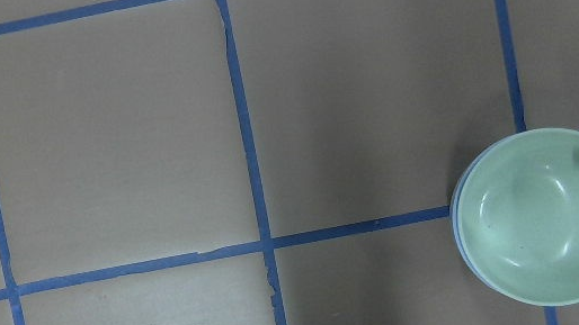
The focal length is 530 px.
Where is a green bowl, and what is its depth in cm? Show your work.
Location: (528, 208)
Edge pixels: (528, 132), (528, 303)
Size in the image = 303 - 132 = 171 px
Real size ≈ 13.9 cm
Distance = focal length * real size / size in the image = 530 * 13.9 / 171 = 43.1 cm
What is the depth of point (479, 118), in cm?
46.8
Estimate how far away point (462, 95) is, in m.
0.466
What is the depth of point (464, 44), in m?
0.462
